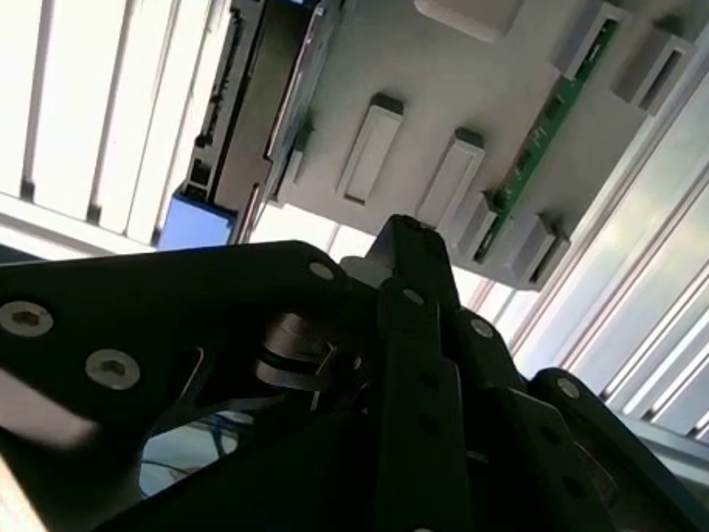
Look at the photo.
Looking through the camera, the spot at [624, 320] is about 15.3 inches away.
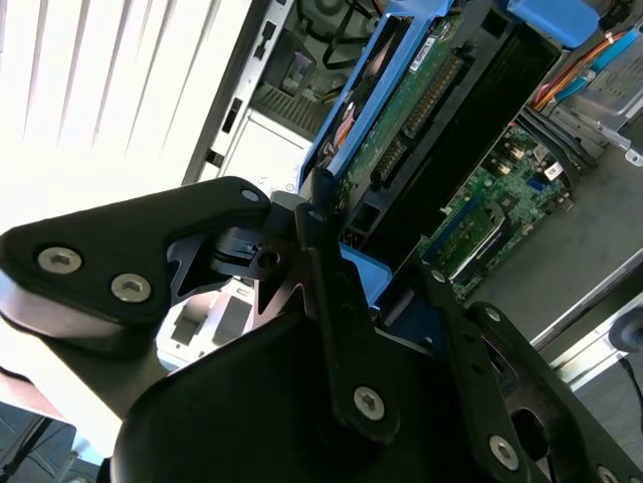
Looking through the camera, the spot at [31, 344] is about 2.6 inches away.
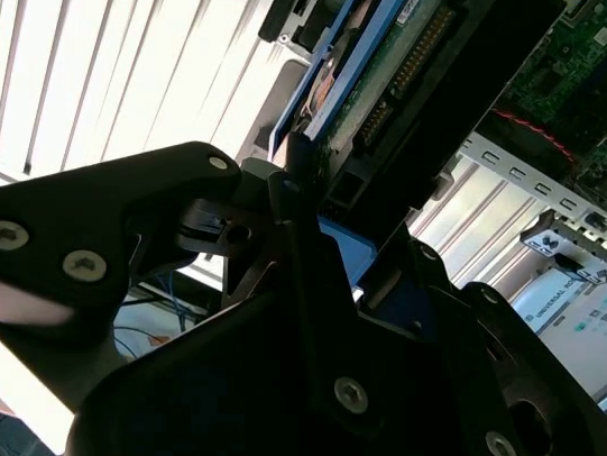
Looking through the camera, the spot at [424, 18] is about 4.2 inches away.
